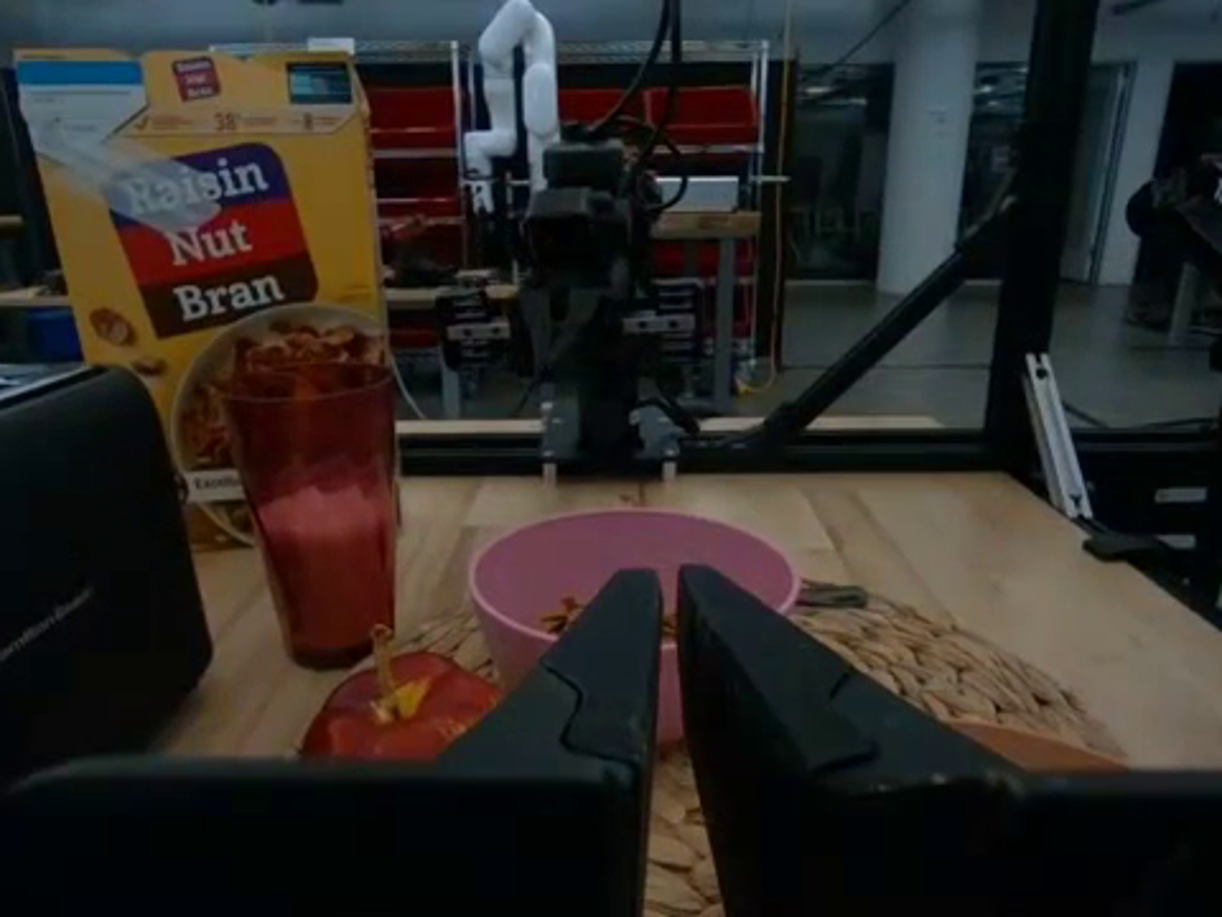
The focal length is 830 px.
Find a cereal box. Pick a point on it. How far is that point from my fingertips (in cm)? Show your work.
Where the fingertips would meet: pixel (679, 609), depth: about 11.0 cm
Cereal box: pixel (204, 161), depth: about 51.5 cm
Ahead = object depth - fingertip depth = 51.5 - 11.0 = 40.5 cm
Right of the fingertips: about -26.1 cm
Down from the fingertips: about -21.0 cm
Straight-line distance = sqrt(ahead^2 + right^2 + down^2) = sqrt(40.5^2 + (-26.1)^2 + (-21.0)^2) = 52.6 cm
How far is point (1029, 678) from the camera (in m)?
0.430
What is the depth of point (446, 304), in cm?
57.9
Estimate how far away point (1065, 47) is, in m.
0.632
